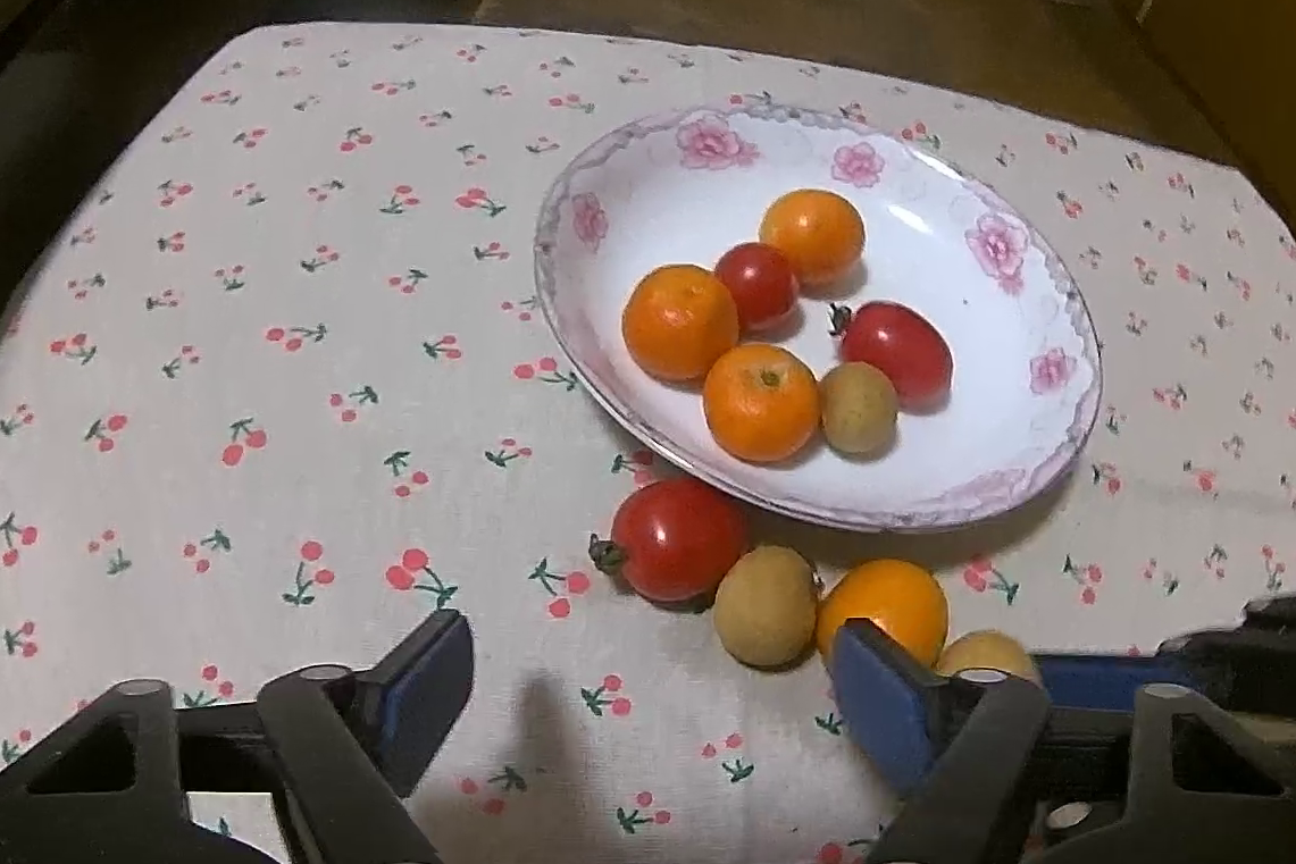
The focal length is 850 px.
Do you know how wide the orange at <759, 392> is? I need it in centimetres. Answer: Measured across, the orange at <759, 392> comes to 3.2 cm.
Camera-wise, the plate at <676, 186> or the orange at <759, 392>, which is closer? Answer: Of the plate at <676, 186> and the orange at <759, 392>, the one in front from the camera's view is the orange.
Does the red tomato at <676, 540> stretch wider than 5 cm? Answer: No
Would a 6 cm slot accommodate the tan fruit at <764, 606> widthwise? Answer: Yes
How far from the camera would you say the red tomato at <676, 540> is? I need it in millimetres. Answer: The distance from the camera to the red tomato at <676, 540> is 205 mm.
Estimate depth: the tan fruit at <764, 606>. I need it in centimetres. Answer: From where the picture was taken, the tan fruit at <764, 606> is about 20.0 cm away.
